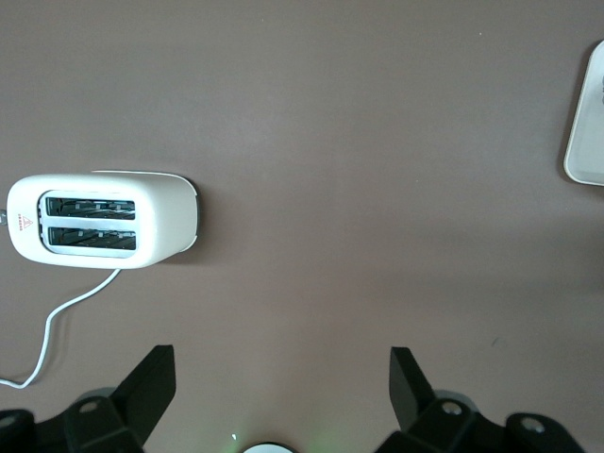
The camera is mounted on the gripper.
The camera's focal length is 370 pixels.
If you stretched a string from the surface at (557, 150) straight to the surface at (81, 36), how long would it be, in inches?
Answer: Around 32.0 inches.
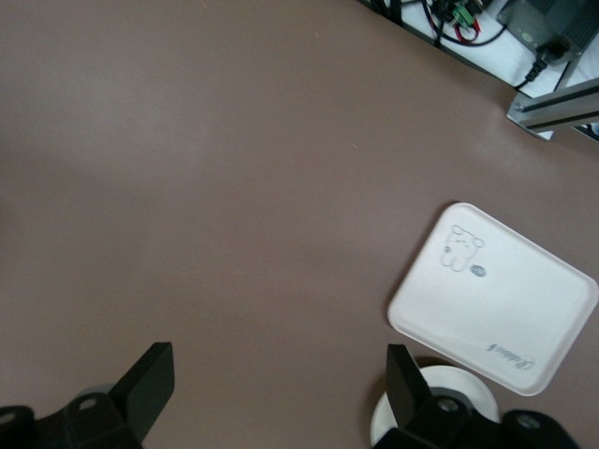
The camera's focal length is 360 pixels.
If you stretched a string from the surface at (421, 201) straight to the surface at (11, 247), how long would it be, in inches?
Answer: Around 22.7 inches.
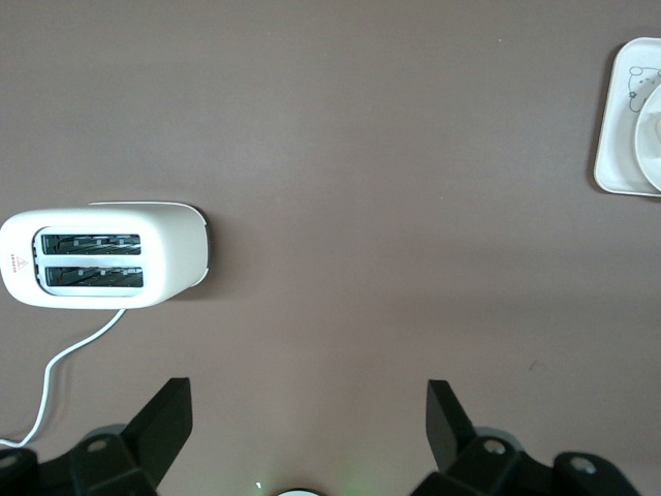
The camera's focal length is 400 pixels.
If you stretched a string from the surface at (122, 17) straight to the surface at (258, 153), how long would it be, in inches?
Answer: Around 11.4 inches.
